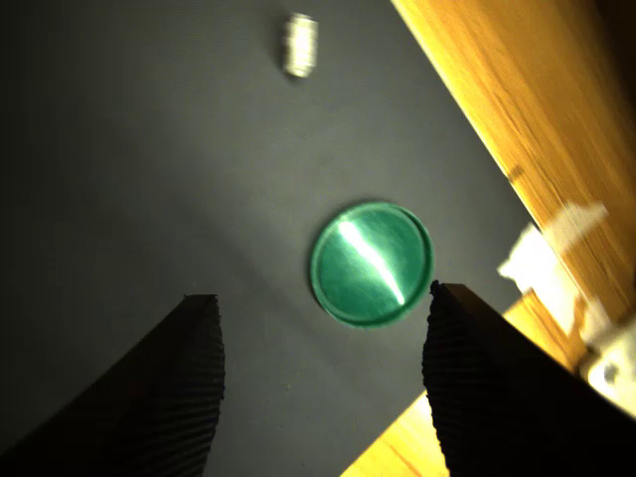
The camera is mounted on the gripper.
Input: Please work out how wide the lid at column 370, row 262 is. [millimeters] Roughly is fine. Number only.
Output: 70
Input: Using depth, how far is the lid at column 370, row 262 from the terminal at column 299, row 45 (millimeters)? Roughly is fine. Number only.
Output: 118
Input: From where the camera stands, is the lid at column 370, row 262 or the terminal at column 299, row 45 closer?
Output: terminal
